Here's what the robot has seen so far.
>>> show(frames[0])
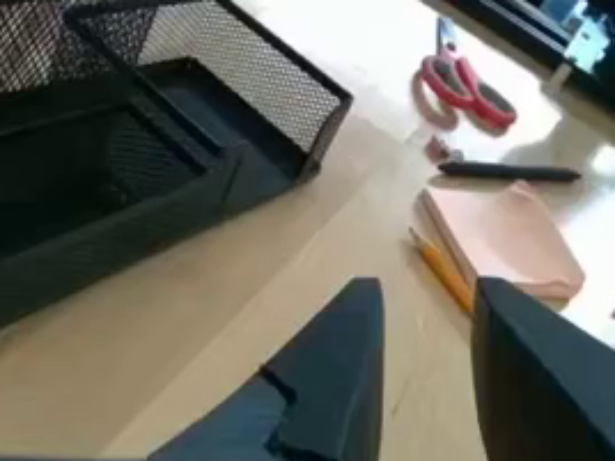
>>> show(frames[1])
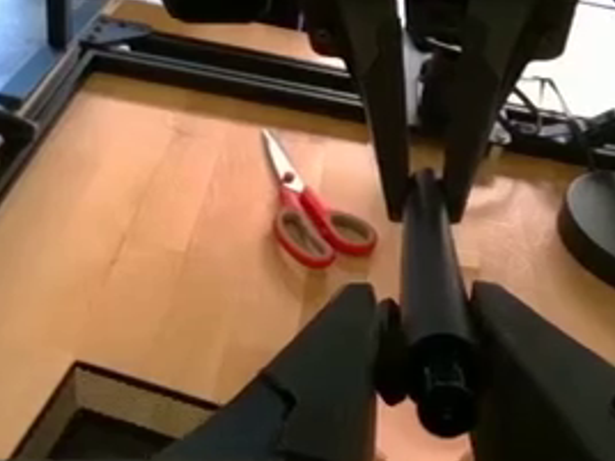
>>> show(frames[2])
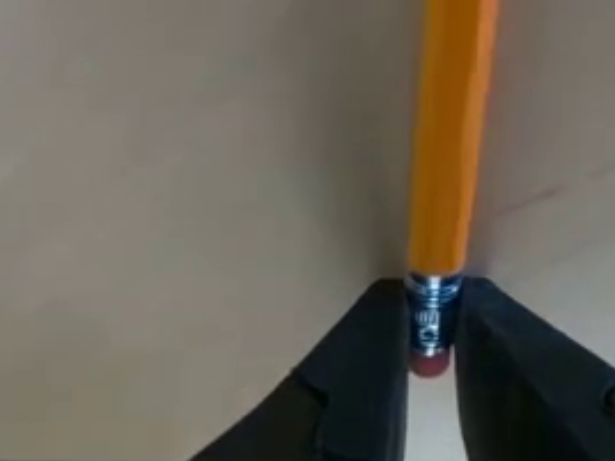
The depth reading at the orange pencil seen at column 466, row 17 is 8.2 cm.
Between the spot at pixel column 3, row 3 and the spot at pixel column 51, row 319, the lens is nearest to the spot at pixel column 3, row 3.
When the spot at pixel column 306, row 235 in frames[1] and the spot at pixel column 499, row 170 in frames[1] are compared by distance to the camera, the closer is the spot at pixel column 306, row 235 in frames[1].
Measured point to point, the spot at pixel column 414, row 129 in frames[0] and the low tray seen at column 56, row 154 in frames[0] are 25.4 cm apart.
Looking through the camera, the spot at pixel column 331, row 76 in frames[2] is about 9.1 cm away.
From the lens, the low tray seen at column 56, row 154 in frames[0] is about 31.3 cm away.
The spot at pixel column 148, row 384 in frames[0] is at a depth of 26.3 cm.
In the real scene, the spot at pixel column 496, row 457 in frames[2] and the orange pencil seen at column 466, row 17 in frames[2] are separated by 4.8 cm, point to point.
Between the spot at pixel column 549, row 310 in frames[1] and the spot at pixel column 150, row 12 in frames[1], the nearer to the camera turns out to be the spot at pixel column 549, row 310 in frames[1].
